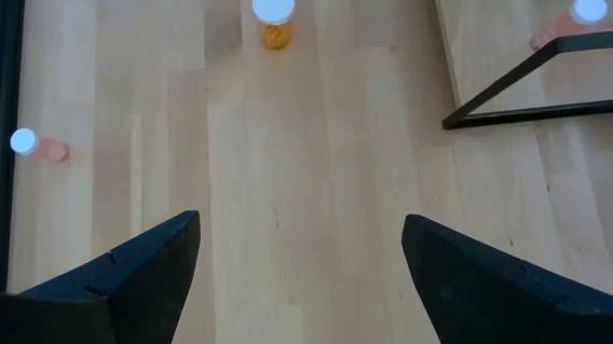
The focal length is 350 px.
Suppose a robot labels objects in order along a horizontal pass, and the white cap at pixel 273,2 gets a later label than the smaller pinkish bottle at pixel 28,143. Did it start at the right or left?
left
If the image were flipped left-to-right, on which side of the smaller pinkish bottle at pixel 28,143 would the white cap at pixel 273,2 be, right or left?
left
